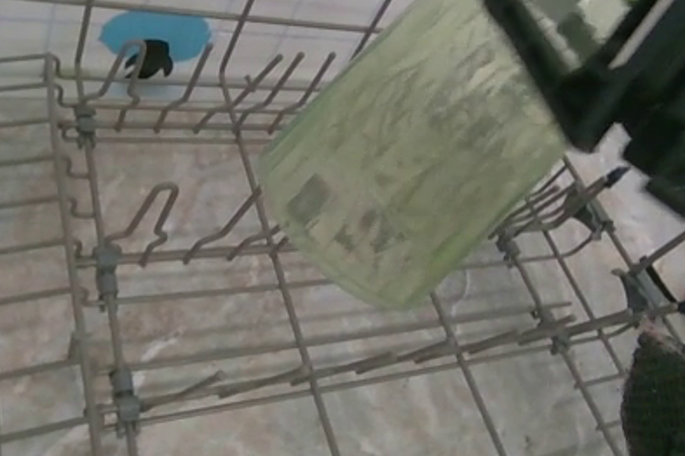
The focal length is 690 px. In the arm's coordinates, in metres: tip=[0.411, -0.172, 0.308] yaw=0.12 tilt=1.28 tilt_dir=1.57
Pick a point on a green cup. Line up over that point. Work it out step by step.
Green cup: at (417, 155)
Spot straight below the gripper: below the picture
Error right in the picture ≈ 0.066 m
Error up in the picture ≈ 0.114 m
Picture right, in the arm's axes = (cos(yaw), sin(yaw)) = (cos(0.12), sin(0.12)) = (0.993, 0.120)
Picture up, in the arm's axes = (-sin(yaw), cos(yaw)) = (-0.120, 0.993)
Move = error right * picture right + error up * picture up = 0.066 * (0.993, 0.120) + 0.114 * (-0.120, 0.993) = (0.052, 0.121) m
New position = tip + move = (0.411, -0.172) + (0.052, 0.121) = (0.463, -0.051) m
Distance to move = sqrt(0.052^2 + 0.121^2) = 0.132 m
Lined up already (within 0.02 m)? 0.132 >= 0.02, so no
